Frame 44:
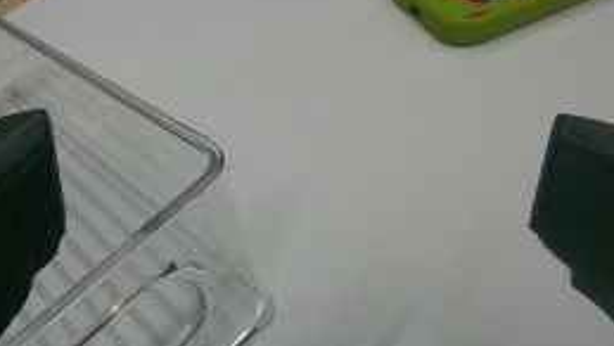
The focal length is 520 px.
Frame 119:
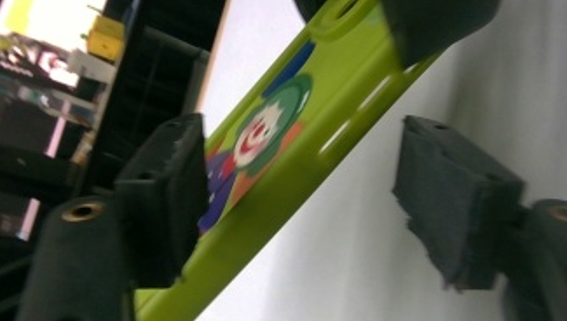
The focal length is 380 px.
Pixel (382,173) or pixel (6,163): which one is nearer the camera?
pixel (382,173)
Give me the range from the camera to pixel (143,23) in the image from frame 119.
1.215 meters
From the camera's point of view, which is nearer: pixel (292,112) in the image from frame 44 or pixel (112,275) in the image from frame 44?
pixel (112,275) in the image from frame 44
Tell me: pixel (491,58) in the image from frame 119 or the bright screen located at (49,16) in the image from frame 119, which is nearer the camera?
pixel (491,58) in the image from frame 119
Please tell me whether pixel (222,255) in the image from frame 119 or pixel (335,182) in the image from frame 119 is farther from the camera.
pixel (335,182) in the image from frame 119
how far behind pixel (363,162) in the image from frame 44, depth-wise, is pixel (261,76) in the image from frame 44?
0.054 meters
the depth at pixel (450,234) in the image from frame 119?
0.081 meters
